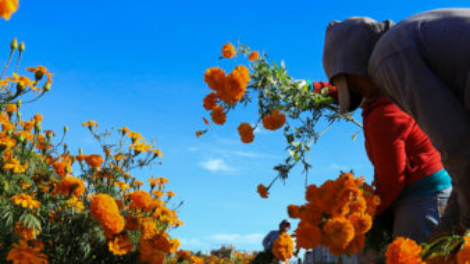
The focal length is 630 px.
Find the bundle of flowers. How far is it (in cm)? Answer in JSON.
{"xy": [335, 214], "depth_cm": 234.2}
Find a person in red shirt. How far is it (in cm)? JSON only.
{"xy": [402, 166], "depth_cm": 263.1}
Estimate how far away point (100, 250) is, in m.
3.121
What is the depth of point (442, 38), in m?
2.032
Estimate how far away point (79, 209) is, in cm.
311.1
